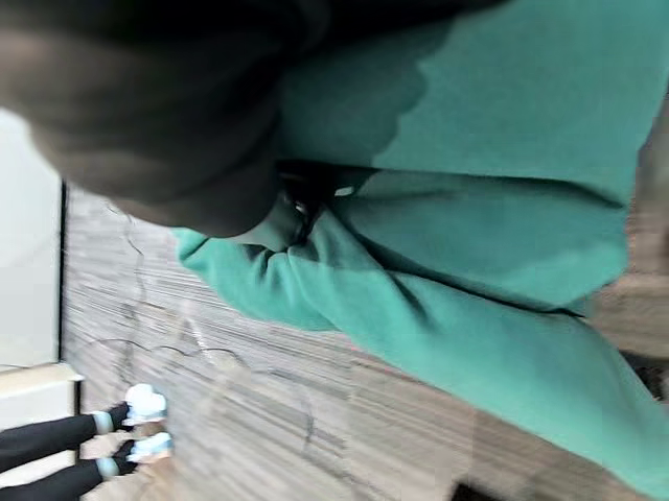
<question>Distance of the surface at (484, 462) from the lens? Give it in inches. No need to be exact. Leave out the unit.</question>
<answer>22</answer>
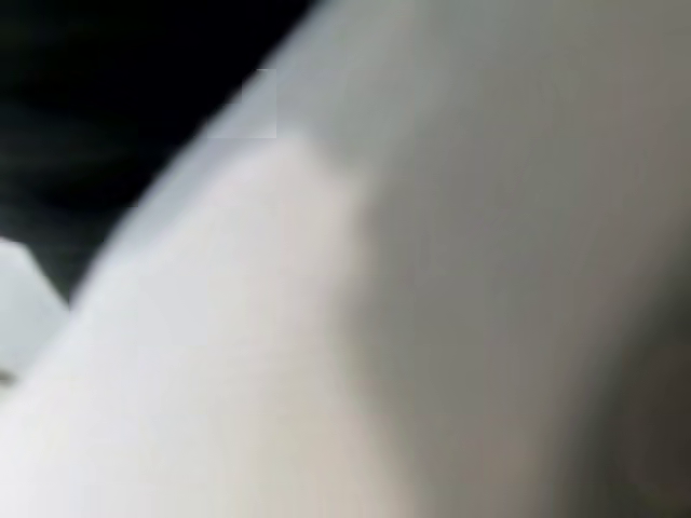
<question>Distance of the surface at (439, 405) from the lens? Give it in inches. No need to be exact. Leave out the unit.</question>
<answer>3</answer>
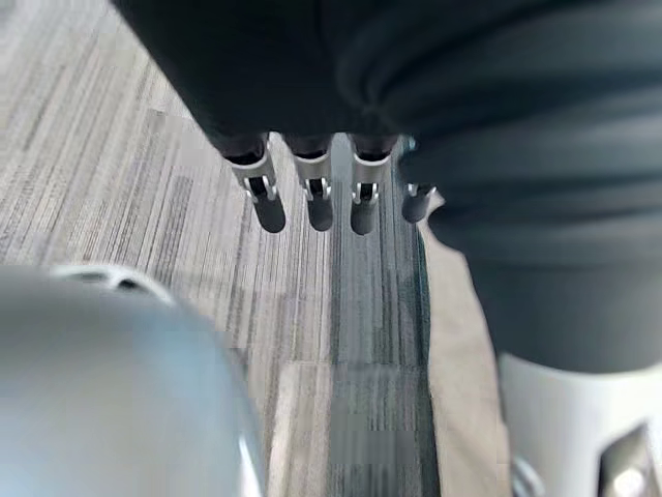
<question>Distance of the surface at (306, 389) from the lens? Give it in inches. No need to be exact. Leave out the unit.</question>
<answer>20</answer>
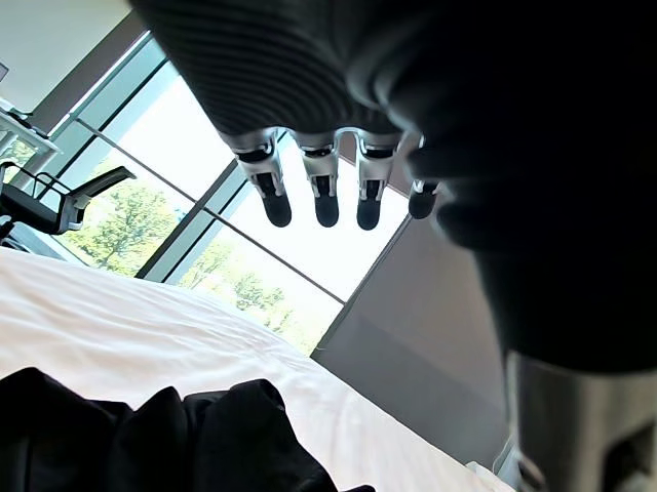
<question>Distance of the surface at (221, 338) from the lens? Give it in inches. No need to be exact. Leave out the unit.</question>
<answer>24</answer>
